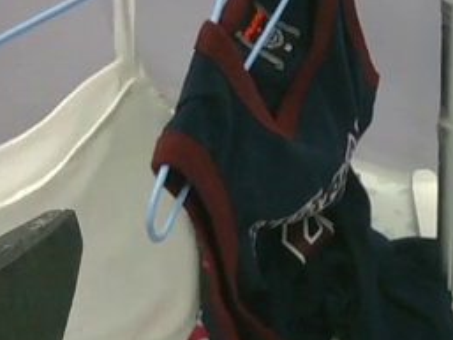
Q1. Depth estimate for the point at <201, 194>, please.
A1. 0.385 m

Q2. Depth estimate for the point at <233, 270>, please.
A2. 0.481 m

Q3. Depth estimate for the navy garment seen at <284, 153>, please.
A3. 0.465 m

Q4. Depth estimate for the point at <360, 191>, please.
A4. 0.697 m

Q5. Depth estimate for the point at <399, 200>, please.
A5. 0.790 m

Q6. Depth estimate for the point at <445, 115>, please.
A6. 0.492 m

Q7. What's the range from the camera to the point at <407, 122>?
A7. 0.788 m

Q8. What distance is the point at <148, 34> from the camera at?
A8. 0.972 m

